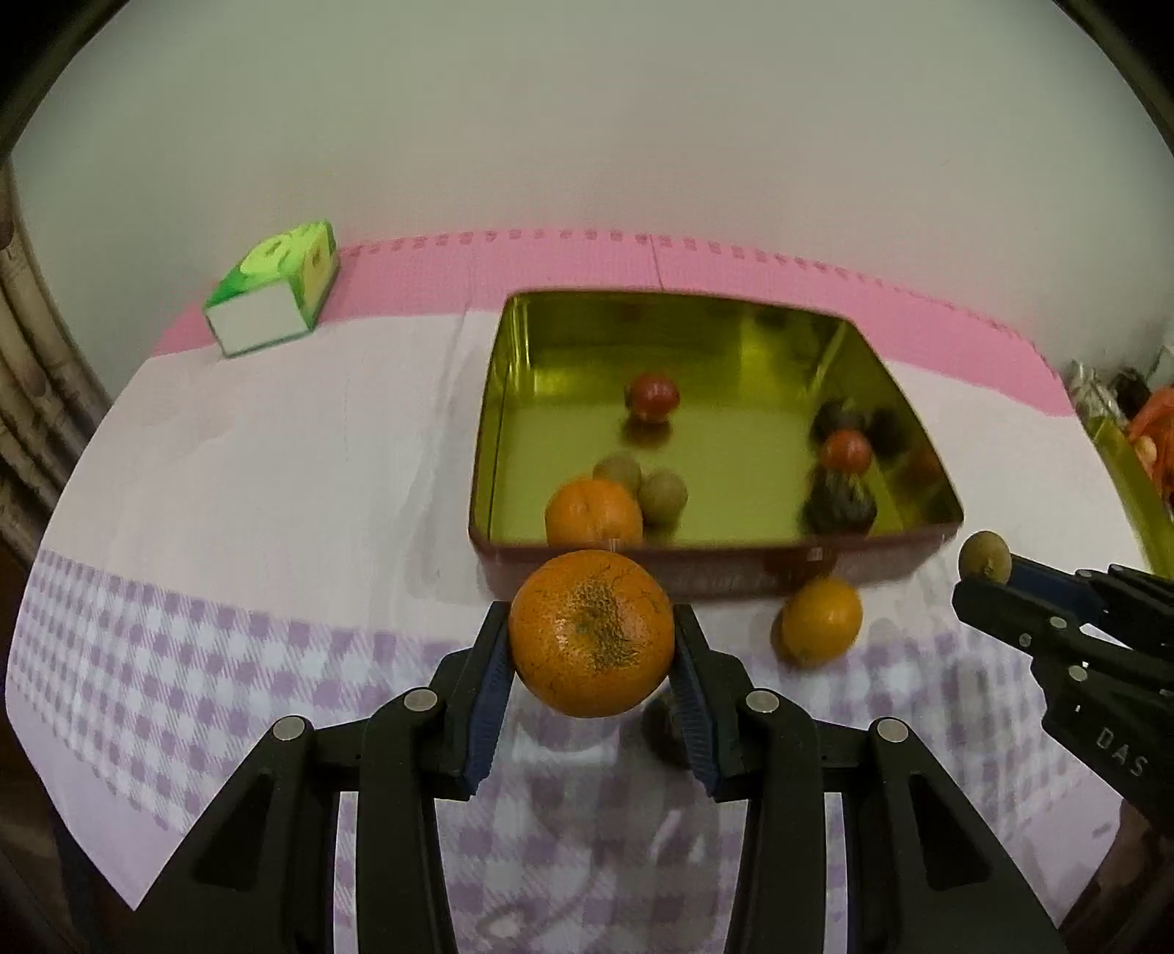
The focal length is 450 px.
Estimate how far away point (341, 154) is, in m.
0.311
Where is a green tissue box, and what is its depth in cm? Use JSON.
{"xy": [271, 299], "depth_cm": 27.1}
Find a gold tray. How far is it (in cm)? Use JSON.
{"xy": [752, 369], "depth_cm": 29.3}
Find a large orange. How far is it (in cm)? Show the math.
Position in the image: (588, 617)
Endpoints: (510, 642), (673, 624)
Span in pixels = sqrt((673 - 510)**2 + (642 - 624)**2) = 164 px
Real span ~ 3.8 cm
Depth = focal length * real span / span in pixels = 450 * 3.8 / 164 = 10.4 cm
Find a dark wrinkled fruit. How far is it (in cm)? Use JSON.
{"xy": [841, 505], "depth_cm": 20.3}
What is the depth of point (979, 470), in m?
0.255
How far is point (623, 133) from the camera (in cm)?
32.1
